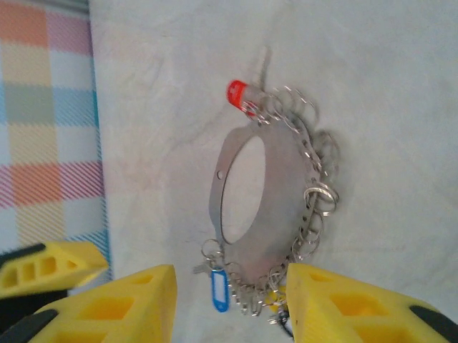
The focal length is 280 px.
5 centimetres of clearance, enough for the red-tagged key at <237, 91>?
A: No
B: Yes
B: Yes
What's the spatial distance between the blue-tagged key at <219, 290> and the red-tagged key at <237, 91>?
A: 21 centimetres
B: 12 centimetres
A: 21 centimetres
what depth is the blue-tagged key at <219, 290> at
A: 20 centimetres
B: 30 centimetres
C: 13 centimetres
B: 30 centimetres
